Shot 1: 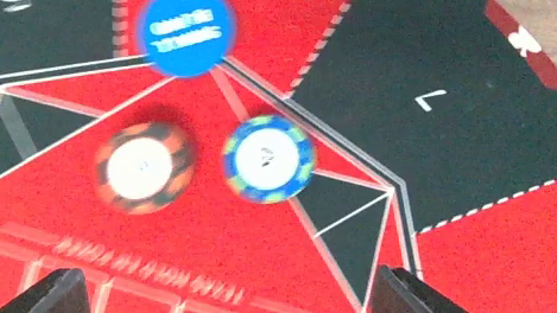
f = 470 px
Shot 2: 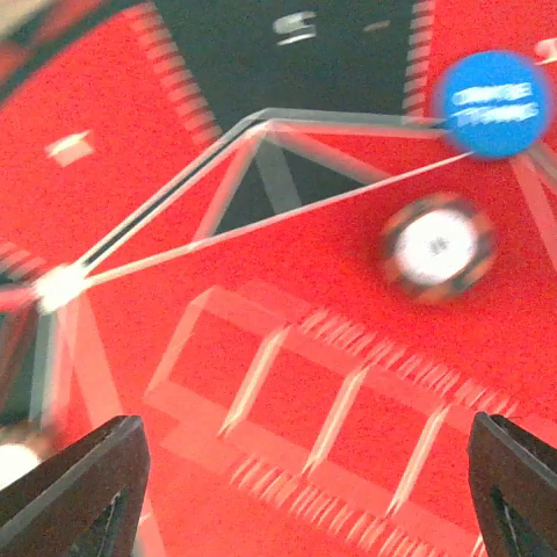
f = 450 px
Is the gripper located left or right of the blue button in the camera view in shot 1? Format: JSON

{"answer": "right"}

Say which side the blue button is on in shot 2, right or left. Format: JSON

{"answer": "right"}

